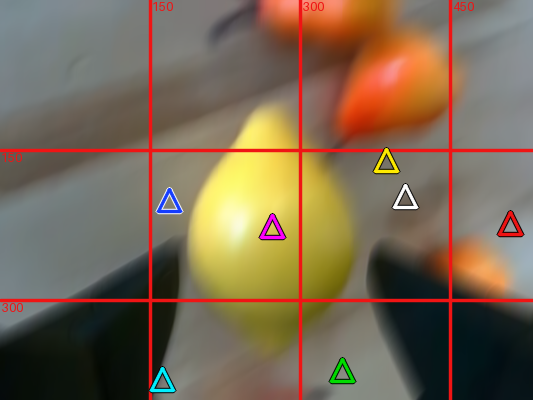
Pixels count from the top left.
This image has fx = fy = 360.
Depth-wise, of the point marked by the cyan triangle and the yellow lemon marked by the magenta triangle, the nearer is the yellow lemon marked by the magenta triangle.
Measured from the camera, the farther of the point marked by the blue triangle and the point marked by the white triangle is the point marked by the white triangle.
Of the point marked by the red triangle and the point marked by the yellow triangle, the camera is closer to the point marked by the yellow triangle.
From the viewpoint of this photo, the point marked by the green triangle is 6.5in away.
